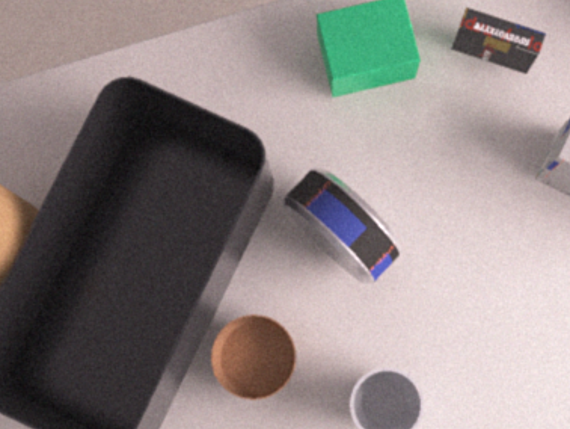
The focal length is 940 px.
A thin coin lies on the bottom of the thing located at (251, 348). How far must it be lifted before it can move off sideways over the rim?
approximately 23mm
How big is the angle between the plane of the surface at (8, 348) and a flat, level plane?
approximately 90 degrees
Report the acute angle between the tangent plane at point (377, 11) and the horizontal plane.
approximately 0 degrees
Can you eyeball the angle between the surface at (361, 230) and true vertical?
approximately 69 degrees
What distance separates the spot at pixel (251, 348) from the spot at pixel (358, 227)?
approximately 132mm
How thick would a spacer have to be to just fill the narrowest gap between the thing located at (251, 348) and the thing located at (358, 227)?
approximately 60mm
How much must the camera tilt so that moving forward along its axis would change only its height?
approximately 11 degrees
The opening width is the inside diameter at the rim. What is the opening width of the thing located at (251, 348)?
approximately 57mm
